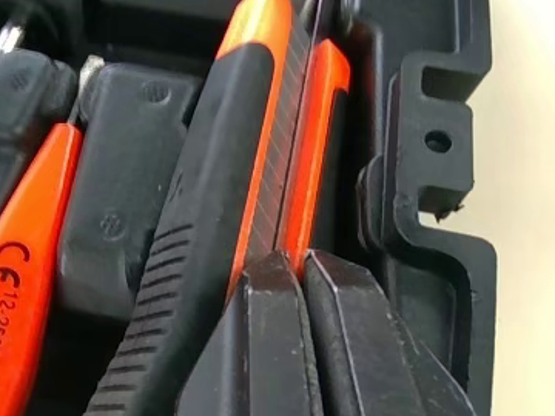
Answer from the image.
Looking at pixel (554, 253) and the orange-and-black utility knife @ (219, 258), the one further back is pixel (554, 253).
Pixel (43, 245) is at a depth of 101 millimeters.
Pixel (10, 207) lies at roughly 104 millimeters from the camera.
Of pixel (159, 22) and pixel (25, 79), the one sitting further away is pixel (159, 22).
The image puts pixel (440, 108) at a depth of 112 millimeters.
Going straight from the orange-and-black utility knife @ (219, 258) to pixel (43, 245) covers 32 millimeters.
